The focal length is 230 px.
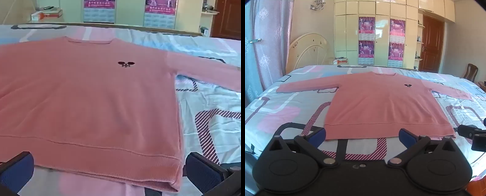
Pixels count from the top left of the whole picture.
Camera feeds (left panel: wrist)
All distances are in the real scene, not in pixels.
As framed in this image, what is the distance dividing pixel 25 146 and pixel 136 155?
16.5 cm

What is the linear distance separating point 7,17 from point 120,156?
6.534 ft

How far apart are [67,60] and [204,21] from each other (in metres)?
2.917

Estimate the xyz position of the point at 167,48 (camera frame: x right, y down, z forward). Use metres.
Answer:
(0.156, -0.164, 0.737)

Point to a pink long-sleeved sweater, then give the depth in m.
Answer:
[67, 107], 0.416 m

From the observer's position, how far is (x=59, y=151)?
321 mm

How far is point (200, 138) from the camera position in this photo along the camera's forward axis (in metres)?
0.372

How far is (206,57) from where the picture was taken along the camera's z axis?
27.54 inches

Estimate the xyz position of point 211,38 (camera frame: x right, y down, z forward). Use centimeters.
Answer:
(37.6, -24.4, 88.2)

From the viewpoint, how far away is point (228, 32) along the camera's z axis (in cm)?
323.1

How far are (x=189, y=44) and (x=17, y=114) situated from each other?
0.641 meters

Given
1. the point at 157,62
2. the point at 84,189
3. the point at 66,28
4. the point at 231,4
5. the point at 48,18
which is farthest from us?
the point at 231,4

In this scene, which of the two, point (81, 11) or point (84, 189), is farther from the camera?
point (81, 11)

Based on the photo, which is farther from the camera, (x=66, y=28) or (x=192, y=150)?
(x=66, y=28)

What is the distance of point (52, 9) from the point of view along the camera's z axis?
8.409 ft

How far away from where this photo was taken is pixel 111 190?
271 mm

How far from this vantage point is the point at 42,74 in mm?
523

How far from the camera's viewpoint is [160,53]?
0.688 metres
